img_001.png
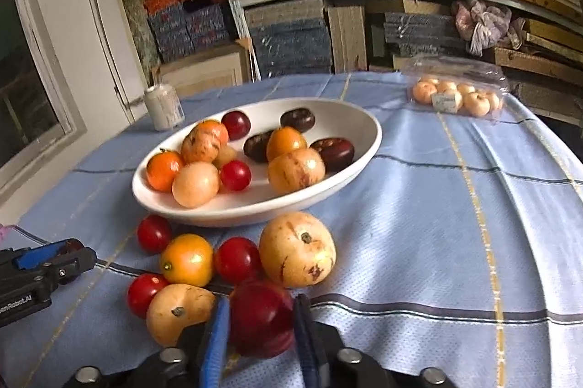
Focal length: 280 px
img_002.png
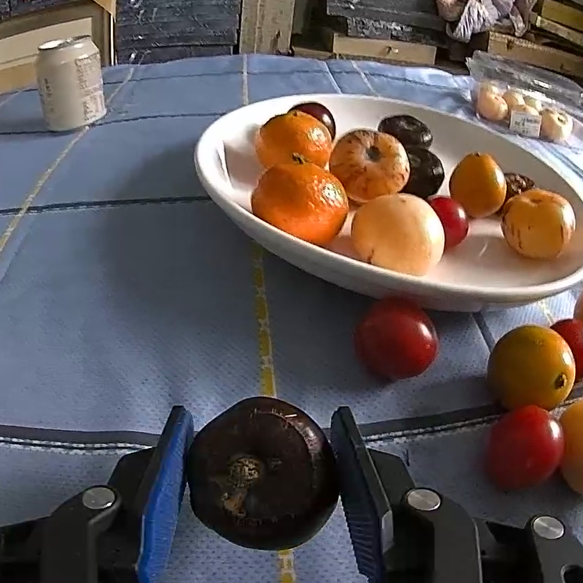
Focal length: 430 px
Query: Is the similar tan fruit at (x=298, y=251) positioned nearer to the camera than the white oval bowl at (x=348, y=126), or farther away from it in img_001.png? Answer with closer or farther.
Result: closer
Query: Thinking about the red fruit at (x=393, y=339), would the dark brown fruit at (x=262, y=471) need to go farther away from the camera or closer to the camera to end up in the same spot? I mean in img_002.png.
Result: farther
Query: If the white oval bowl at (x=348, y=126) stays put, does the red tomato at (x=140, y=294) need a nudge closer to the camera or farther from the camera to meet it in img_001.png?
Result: farther
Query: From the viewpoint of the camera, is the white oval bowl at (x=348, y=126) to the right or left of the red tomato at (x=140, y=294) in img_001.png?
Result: right
